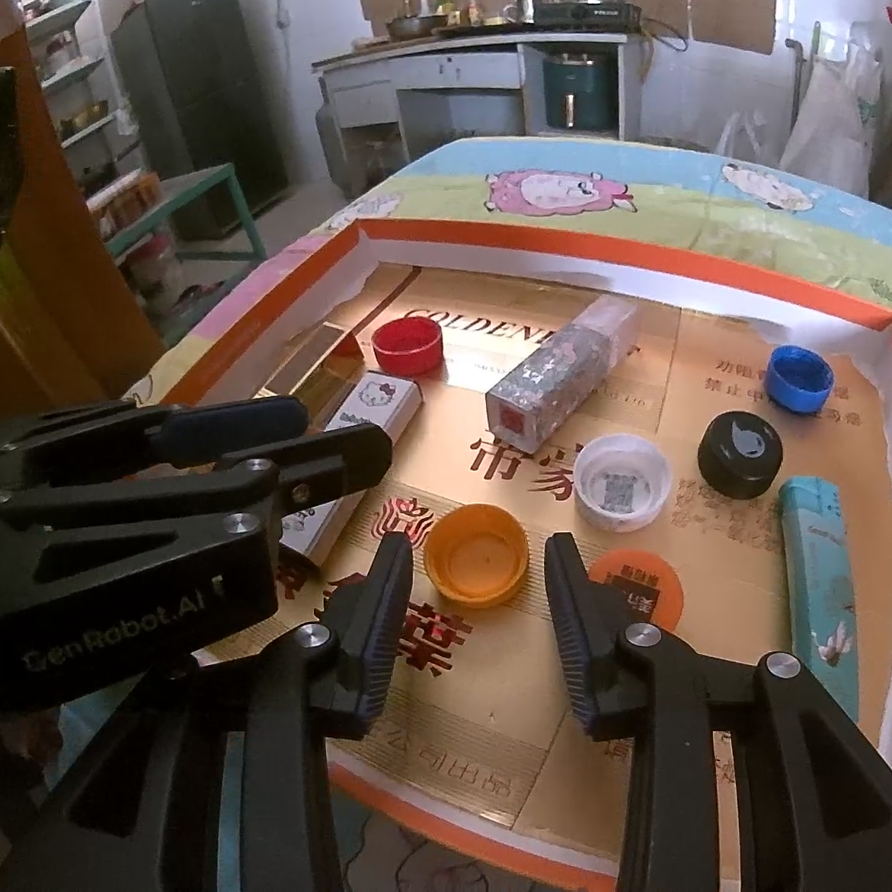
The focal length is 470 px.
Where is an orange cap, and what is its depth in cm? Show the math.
Pixel: (477, 554)
Edges: (476, 503), (476, 609)
Apparent span = 609 − 503 = 106 px
True span ≈ 3.0 cm
Distance from the camera = focal length × true span / apparent span = 470 × 3.0 / 106 = 13.3 cm
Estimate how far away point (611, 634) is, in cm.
8.0
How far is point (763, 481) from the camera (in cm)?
13.1
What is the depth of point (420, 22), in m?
1.216
